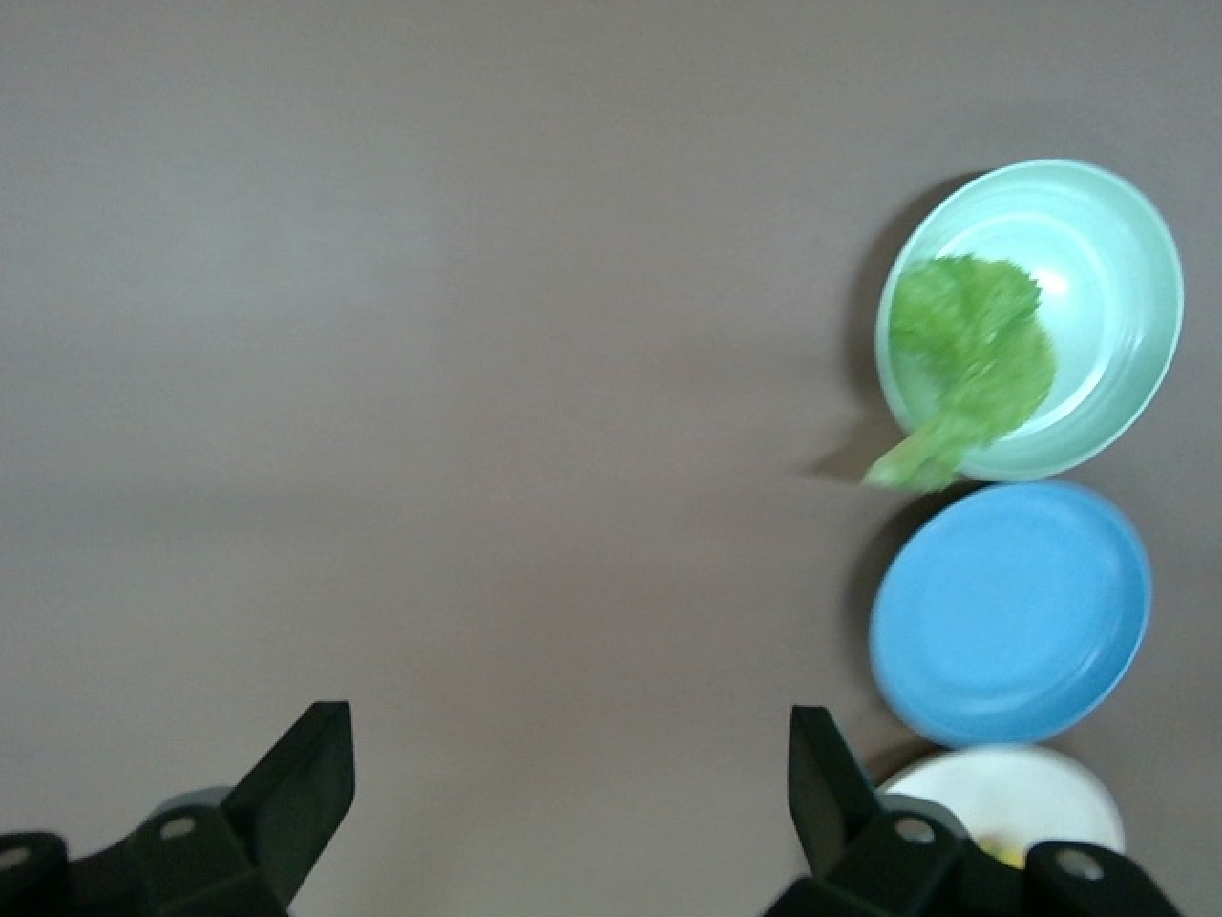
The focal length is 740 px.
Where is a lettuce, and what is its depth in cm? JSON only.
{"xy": [974, 352], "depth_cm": 47.6}
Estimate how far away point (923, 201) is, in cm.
46.7
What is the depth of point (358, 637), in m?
0.512
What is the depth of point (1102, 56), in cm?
45.3
